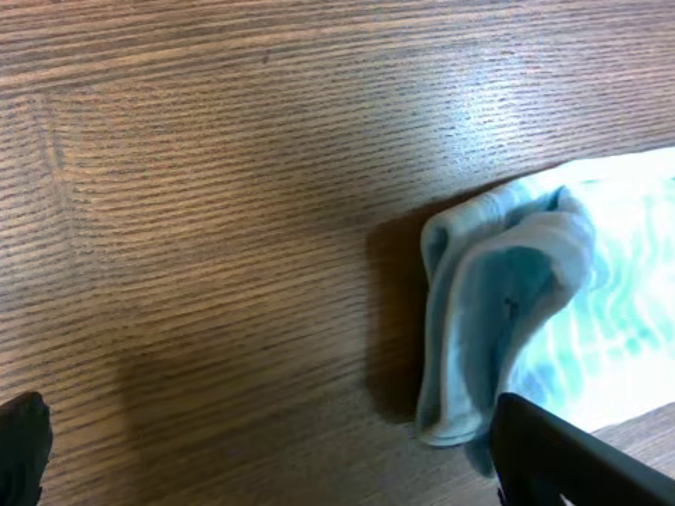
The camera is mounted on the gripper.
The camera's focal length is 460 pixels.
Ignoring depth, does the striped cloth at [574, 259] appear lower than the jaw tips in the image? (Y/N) N
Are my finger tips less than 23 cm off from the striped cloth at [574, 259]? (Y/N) Y
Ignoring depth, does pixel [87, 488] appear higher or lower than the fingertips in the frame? lower
